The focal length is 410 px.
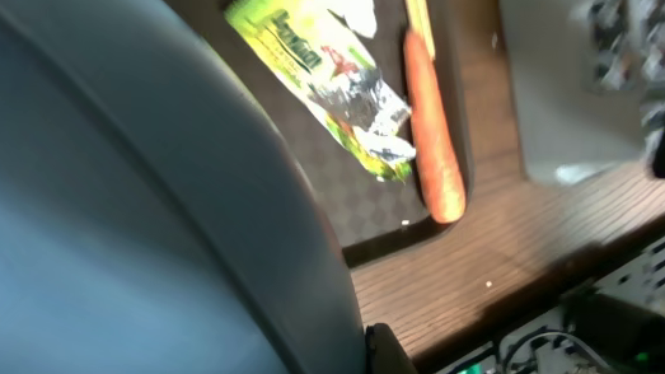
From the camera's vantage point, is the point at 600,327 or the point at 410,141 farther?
the point at 600,327

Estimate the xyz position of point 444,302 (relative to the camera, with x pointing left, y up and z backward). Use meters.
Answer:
(-0.093, -0.095, -0.333)

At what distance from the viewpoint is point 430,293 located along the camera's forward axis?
1.073ft

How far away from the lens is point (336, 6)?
0.261m

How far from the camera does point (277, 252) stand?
6.5cm

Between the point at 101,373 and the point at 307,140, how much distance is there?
6.86 inches

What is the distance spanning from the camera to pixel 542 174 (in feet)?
1.099

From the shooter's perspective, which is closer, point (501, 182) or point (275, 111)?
point (275, 111)

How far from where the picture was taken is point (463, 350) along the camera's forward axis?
332 millimetres

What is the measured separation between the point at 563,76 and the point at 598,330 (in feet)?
0.677

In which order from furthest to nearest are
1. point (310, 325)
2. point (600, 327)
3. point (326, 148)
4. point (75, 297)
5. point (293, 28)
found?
point (600, 327), point (326, 148), point (293, 28), point (75, 297), point (310, 325)

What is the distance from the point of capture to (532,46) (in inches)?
12.03

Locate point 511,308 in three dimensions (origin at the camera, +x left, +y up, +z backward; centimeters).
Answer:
(-16.2, -11.0, -36.0)

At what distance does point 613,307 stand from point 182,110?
377 millimetres

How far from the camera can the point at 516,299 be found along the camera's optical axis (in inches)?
14.22

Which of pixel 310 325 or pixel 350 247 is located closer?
pixel 310 325

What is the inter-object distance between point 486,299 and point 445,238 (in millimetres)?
74

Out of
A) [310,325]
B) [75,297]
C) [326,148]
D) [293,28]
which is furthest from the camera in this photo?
[326,148]

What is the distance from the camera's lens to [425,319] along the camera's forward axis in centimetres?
32.8

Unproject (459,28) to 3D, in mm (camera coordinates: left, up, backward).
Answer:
(-97, 120, -311)

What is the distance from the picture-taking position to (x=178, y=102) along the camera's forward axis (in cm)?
6.3

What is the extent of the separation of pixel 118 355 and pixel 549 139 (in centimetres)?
31.2
